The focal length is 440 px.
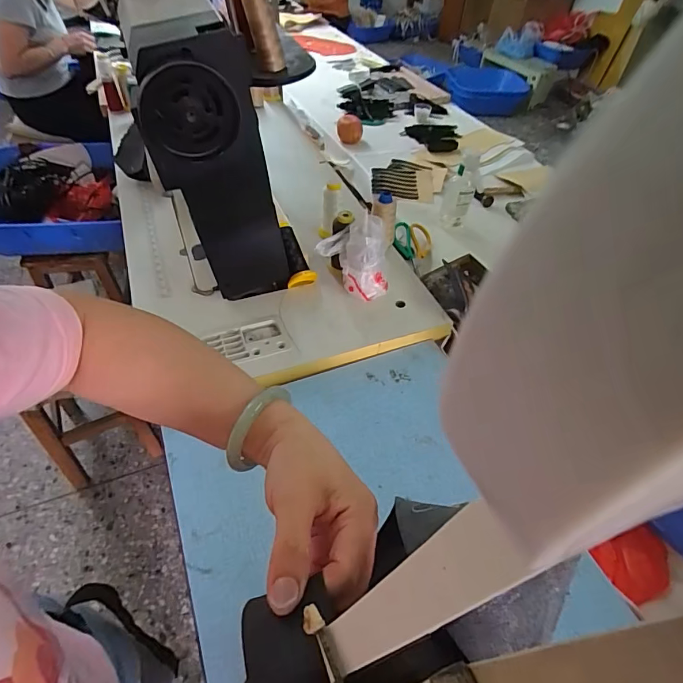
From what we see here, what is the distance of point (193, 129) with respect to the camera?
0.542m

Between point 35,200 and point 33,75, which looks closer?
point 35,200

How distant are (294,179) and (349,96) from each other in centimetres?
78.3

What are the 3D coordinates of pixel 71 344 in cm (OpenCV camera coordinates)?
(-19.0, 0.2, 31.0)

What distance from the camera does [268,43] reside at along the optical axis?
615 mm

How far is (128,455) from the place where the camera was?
57.58 inches

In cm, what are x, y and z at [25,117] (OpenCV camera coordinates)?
(-125.8, -88.9, 174.5)

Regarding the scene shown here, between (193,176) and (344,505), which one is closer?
(344,505)

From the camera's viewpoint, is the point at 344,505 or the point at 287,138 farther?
the point at 287,138

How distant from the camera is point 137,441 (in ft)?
4.850

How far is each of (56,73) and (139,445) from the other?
1.418m

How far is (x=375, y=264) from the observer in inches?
32.00

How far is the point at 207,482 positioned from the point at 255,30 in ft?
2.077

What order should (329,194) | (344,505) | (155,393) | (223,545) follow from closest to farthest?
1. (344,505)
2. (155,393)
3. (223,545)
4. (329,194)

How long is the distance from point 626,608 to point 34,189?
5.765ft

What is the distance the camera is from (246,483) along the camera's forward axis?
24.73 inches

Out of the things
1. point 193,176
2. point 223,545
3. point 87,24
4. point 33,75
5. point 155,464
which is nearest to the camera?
point 223,545

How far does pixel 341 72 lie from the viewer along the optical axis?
2153 mm

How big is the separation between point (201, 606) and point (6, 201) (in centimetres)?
140.1

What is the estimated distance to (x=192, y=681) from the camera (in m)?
1.078

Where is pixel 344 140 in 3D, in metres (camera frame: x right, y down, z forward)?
(0.011, -0.724, 1.591)

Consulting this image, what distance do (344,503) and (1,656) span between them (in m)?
0.177

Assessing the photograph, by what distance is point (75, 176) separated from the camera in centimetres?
156.1
